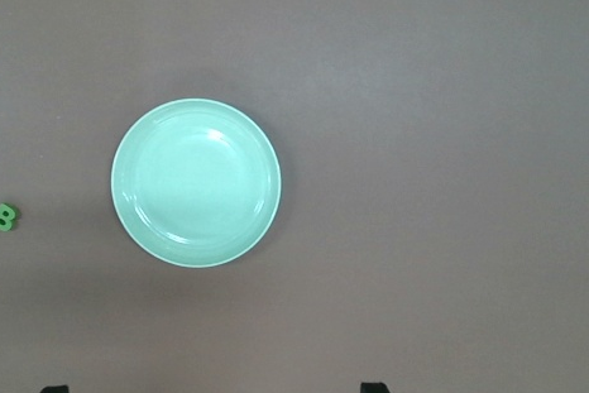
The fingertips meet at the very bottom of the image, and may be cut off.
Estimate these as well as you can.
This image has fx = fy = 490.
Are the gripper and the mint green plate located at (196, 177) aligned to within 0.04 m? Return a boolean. False
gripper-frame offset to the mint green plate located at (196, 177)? 0.047 m left / 0.054 m up / 0.439 m forward
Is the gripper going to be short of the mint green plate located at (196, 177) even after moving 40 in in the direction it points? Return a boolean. False
